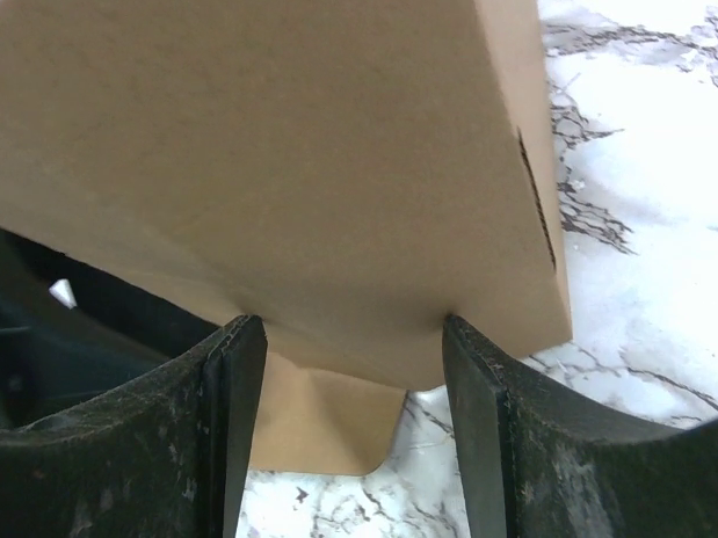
Which way must you shift to be aligned with the cardboard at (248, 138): left or right?
From what I can see, left.

Along the viewing direction, how far away is the cardboard? In centimeters, please.
Depth: 8.6cm.

